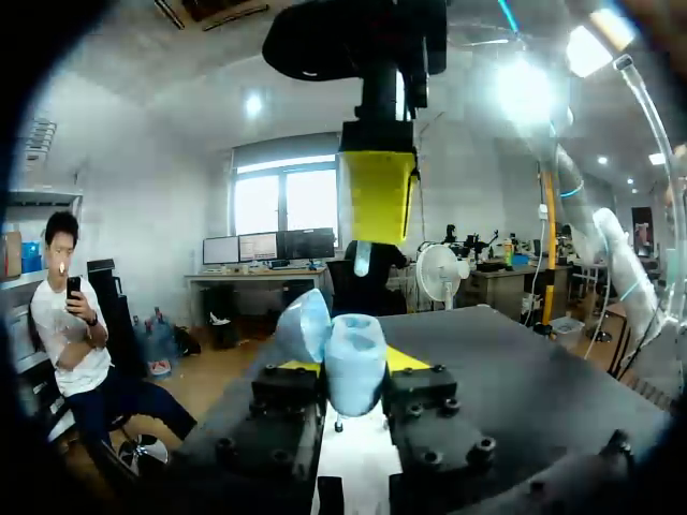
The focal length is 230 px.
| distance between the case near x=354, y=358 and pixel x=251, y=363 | 16 in. |
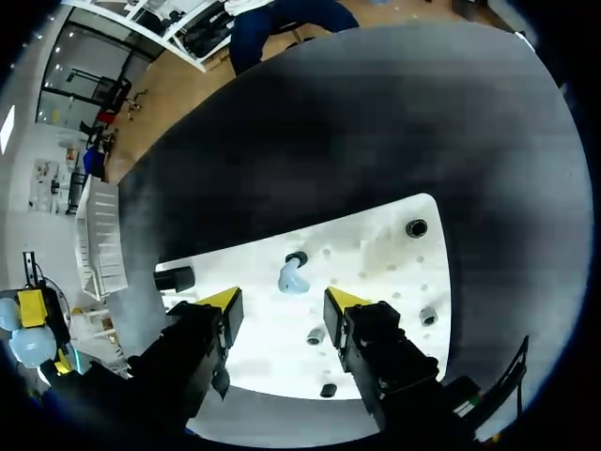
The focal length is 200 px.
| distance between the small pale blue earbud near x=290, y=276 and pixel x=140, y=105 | 130 in. |
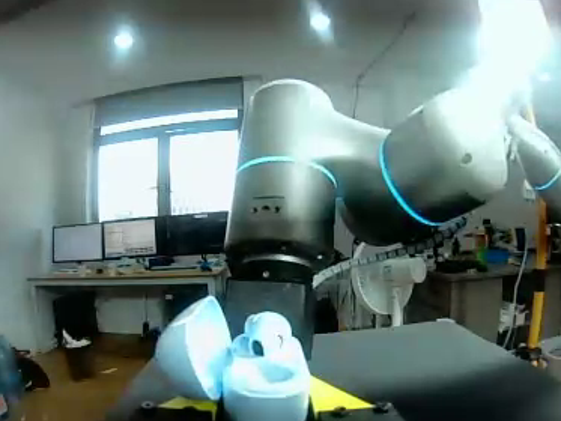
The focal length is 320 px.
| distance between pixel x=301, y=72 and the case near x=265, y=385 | 129 in. |
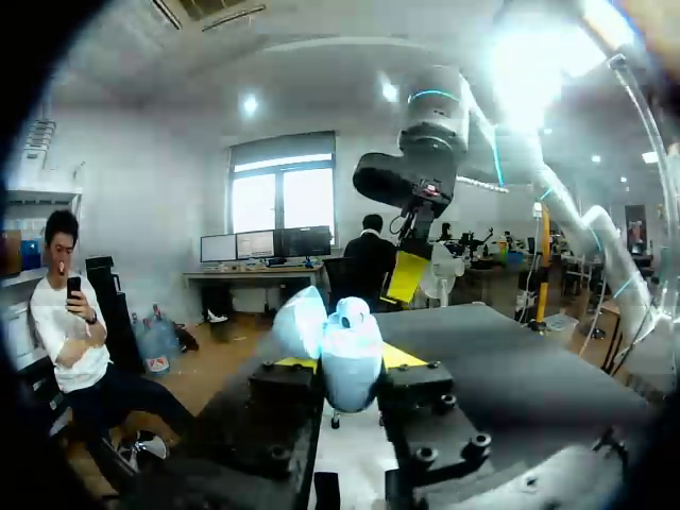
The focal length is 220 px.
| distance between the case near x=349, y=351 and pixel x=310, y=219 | 119 in. |
